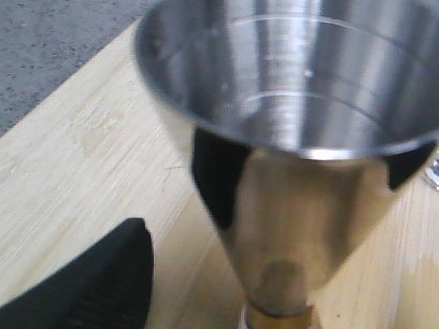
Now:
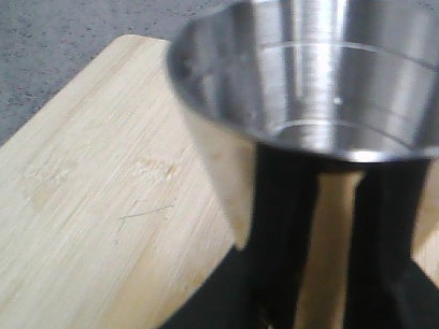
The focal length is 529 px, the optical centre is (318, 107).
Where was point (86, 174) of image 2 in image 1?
[133, 125]
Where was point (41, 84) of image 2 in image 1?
[85, 40]
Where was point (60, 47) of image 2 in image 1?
[103, 7]
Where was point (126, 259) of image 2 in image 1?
[173, 206]
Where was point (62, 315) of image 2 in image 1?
hidden
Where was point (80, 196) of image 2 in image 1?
[127, 145]
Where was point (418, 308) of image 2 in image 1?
on the gripper
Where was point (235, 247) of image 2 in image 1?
on the gripper
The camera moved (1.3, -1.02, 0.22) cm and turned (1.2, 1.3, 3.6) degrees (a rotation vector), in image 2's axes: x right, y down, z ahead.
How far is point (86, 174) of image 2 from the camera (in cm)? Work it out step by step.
Same point in image 1: (133, 125)
Lens distortion: small
With the camera's turn undone = (133, 125) rotated by (-1.2, -1.3, -3.6) degrees = (121, 148)
Parallax in x = 121 − 86 = 35 px
Pixels from centre = 121 − 318 = -197 px
Depth = (focal length × move right − pixels from centre × move ahead) ÷ parallax = (529 × 1.3 − (-197) × 0.22) ÷ 35 = (687.7 − (-43.34)) ÷ 35 = 731.04 ÷ 35 = 20.9 cm
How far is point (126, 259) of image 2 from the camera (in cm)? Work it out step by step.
Same point in image 1: (173, 206)
Lens distortion: small
With the camera's turn undone = (173, 206) rotated by (-1.2, -1.3, -3.6) degrees = (166, 228)
Parallax in x = 166 − 126 = 40 px
Pixels from centre = 166 − 318 = -152 px
Depth = (focal length × move right − pixels from centre × move ahead) ÷ parallax = (529 × 1.3 − (-152) × 0.22) ÷ 40 = (687.7 − (-33.44)) ÷ 40 = 721.14 ÷ 40 = 18.0 cm
